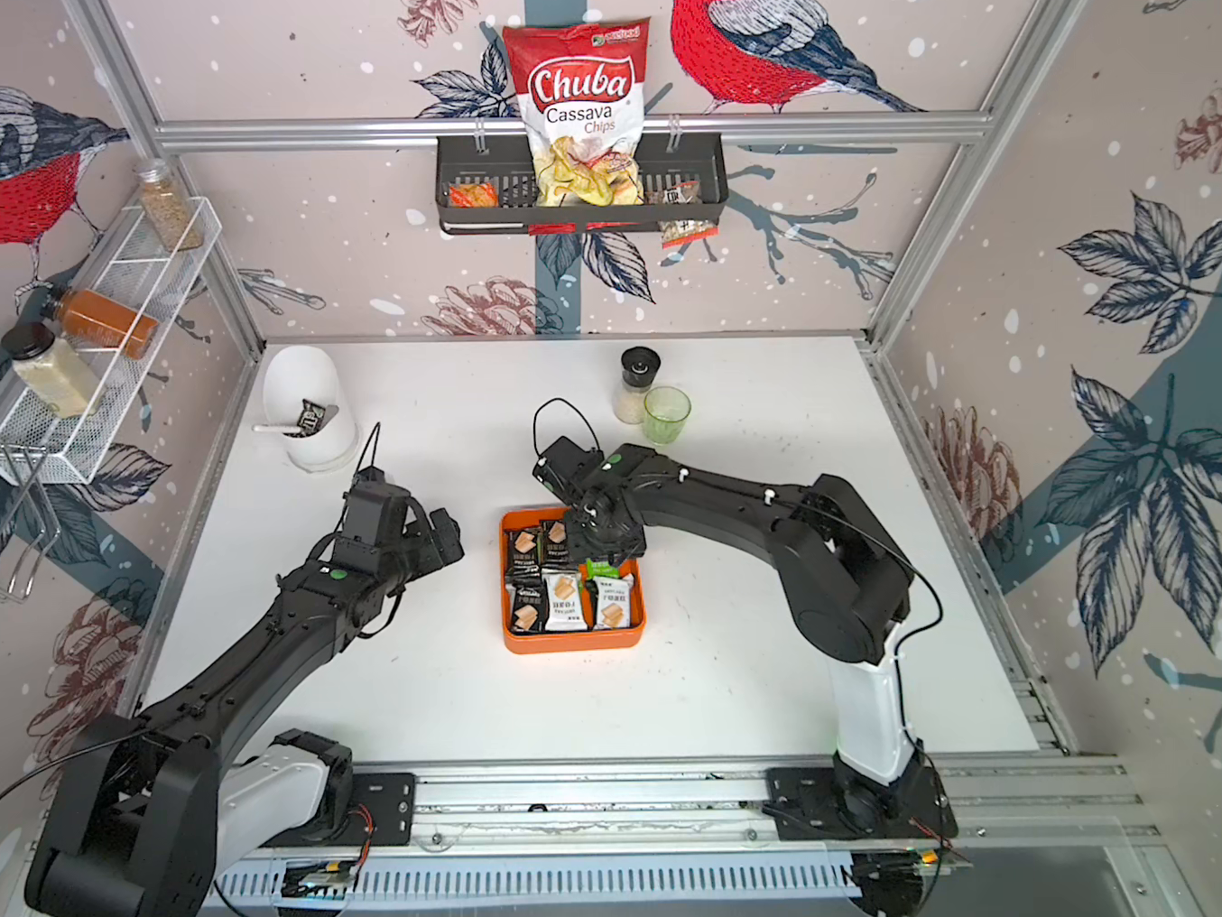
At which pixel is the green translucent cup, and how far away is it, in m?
(666, 410), 1.073 m
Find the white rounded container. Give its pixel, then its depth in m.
(303, 397), 1.059 m
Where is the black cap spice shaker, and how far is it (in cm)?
(641, 366), 103.1 cm
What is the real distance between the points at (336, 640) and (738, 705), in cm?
53.6
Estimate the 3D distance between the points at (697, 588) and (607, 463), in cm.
32.4
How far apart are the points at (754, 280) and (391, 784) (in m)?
0.98
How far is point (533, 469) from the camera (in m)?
0.79
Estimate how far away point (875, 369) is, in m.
1.20
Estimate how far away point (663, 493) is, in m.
0.64
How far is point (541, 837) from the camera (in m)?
0.73
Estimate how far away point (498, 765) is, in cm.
78.0
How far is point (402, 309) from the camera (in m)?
1.23
